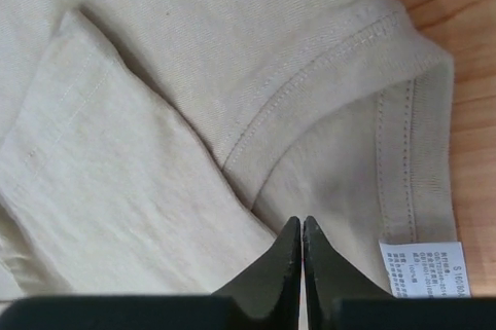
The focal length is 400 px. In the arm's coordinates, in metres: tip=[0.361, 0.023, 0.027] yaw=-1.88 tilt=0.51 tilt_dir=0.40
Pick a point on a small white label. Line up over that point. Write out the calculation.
Small white label: at (423, 268)
Spot straight below the gripper: (313, 210)
Error right in the image ≈ 0.045 m
Error up in the image ≈ -0.013 m
Image right, in the arm's axes = (cos(yaw), sin(yaw)) = (cos(-1.88), sin(-1.88)) = (-0.304, -0.953)
Image up, in the arm's axes = (-sin(yaw), cos(yaw)) = (0.953, -0.304)
Move = error right × image right + error up × image up = 0.045 × (-0.304, -0.953) + (-0.013) × (0.953, -0.304) = (-0.026, -0.039) m
New position = tip + move = (0.361, 0.023) + (-0.026, -0.039) = (0.335, -0.016) m
Length of the move = √((-0.026)² + (-0.039)²) = 0.047 m
Lined up before the move (within 0.02 m)? 0.047 ≥ 0.02, so no
